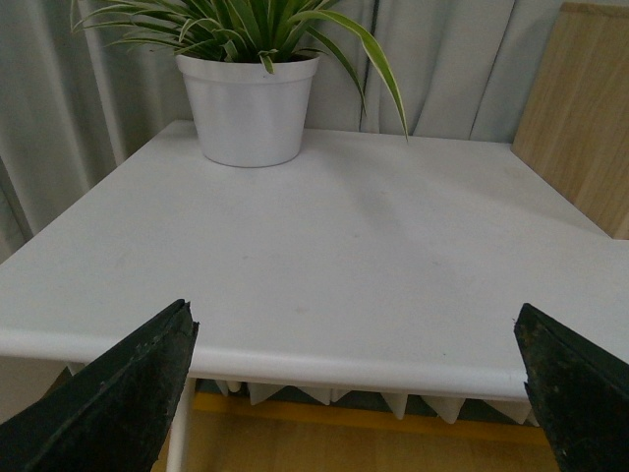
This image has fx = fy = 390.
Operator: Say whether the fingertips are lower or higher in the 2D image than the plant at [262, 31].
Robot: Lower
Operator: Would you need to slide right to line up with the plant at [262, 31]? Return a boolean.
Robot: False
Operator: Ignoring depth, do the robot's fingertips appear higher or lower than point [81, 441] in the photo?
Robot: Higher
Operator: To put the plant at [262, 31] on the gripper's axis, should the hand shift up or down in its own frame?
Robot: Up
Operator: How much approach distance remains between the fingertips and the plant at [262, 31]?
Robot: 40.2 centimetres
